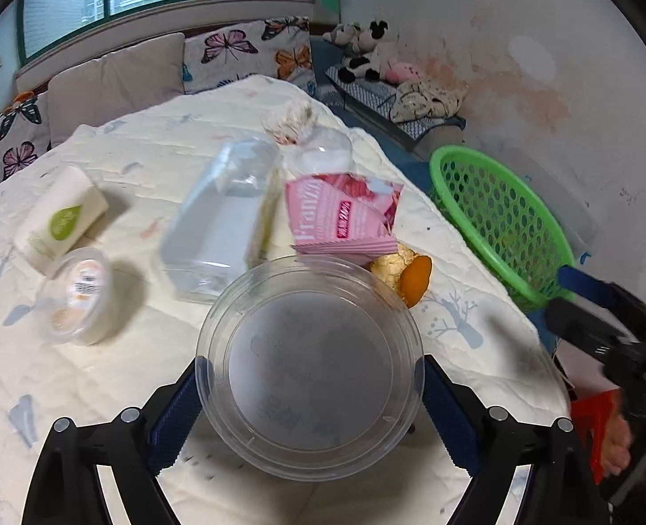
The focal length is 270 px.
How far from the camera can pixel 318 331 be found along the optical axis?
0.106 m

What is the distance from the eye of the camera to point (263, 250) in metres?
0.193

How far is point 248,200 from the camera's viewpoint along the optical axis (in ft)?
0.550

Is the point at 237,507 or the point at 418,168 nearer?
the point at 237,507

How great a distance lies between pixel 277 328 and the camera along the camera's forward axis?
0.106 metres

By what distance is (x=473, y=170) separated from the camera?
1.240ft

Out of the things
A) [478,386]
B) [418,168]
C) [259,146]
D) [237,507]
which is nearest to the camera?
[237,507]

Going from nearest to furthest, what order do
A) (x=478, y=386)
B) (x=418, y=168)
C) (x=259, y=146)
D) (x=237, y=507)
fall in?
(x=237, y=507) < (x=478, y=386) < (x=259, y=146) < (x=418, y=168)

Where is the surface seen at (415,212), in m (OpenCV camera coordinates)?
(0.085, -0.047, 0.239)

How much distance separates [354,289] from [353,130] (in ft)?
0.923

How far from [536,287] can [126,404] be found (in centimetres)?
50.7

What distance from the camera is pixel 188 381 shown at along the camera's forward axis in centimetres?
8.5

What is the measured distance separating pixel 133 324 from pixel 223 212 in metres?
0.094

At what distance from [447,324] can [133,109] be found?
3.639 ft

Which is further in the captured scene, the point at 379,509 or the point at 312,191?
the point at 312,191

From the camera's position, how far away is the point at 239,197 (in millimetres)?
168

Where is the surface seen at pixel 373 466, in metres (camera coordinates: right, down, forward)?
(0.029, 0.108, 0.114)

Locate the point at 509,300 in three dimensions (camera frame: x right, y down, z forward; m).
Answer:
(0.163, 0.030, 0.196)

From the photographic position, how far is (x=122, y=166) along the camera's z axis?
246 mm

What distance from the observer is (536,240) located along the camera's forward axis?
35.6 cm

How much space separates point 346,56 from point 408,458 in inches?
58.90

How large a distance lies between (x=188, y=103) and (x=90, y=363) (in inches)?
16.89
